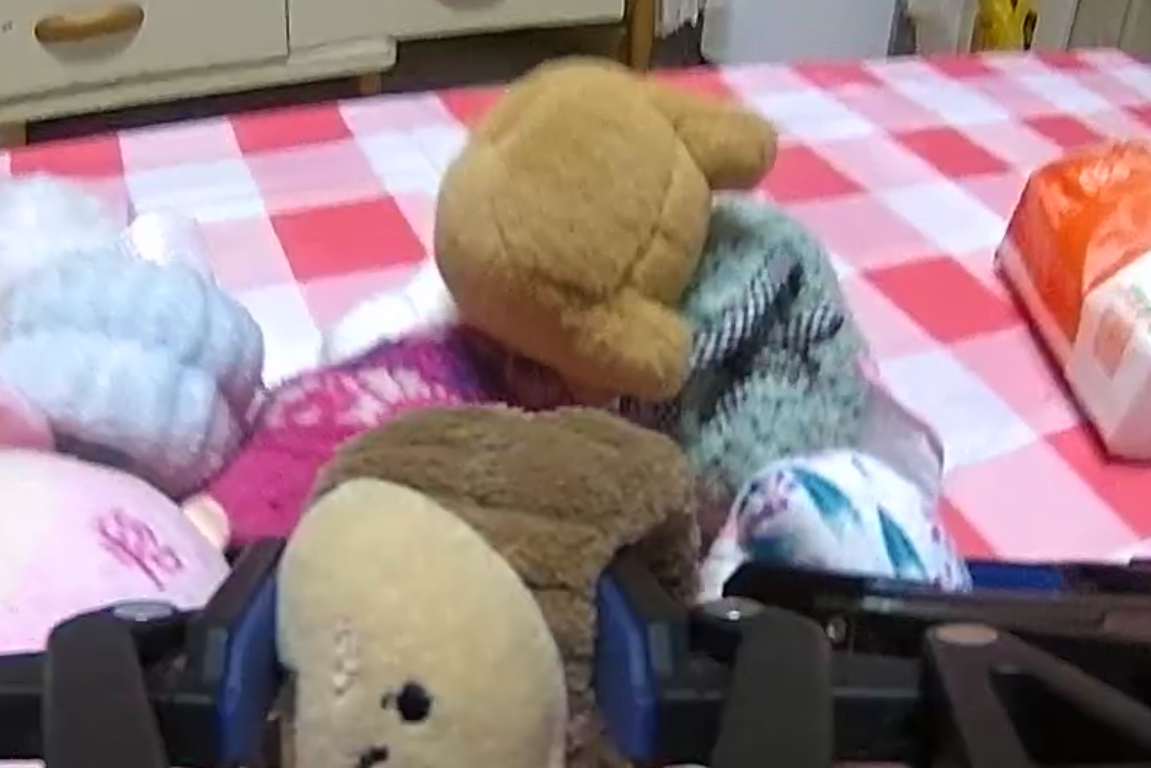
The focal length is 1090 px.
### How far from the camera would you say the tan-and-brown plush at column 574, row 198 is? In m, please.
Roughly 0.219 metres

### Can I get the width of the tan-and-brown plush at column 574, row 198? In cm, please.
Roughly 5.7 centimetres

